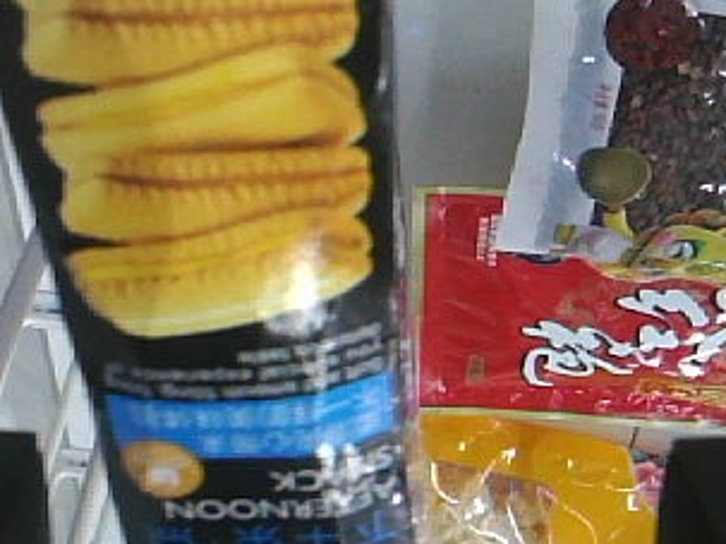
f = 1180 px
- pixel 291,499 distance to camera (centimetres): 12
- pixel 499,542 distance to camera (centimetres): 63
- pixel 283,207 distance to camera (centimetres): 10
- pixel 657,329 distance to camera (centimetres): 51
